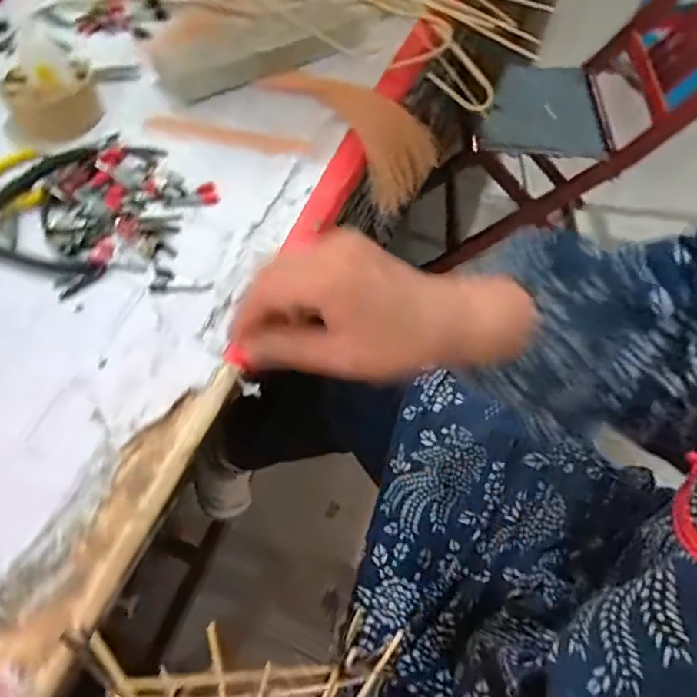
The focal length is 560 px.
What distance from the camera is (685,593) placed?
0.770ft

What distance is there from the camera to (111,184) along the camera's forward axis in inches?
19.45

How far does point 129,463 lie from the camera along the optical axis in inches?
13.96

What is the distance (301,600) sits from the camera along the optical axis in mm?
1071

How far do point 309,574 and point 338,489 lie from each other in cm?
18.3

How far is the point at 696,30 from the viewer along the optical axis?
123.8 cm

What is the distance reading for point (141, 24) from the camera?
2.154 ft

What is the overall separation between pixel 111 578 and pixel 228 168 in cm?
36.1

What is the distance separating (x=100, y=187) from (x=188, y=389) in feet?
0.745

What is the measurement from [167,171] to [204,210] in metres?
0.061

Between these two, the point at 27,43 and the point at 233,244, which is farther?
the point at 27,43

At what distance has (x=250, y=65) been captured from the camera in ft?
1.941

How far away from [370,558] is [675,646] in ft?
1.062

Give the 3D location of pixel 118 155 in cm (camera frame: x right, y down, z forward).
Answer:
(-20.8, -17.3, 50.9)

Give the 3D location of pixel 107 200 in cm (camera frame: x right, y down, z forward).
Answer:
(-20.9, -12.8, 48.8)

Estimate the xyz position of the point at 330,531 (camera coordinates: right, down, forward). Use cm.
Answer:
(-3.5, 35.6, 107.3)

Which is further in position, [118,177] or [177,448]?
[118,177]

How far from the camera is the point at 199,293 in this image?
42.9 cm

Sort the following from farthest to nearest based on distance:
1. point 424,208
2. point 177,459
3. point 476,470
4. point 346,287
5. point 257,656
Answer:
point 424,208 → point 257,656 → point 476,470 → point 177,459 → point 346,287

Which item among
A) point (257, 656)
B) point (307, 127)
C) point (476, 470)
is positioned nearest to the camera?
point (476, 470)

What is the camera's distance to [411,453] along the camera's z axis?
1.701ft

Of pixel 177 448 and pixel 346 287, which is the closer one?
pixel 346 287

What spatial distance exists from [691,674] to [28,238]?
1.698 feet
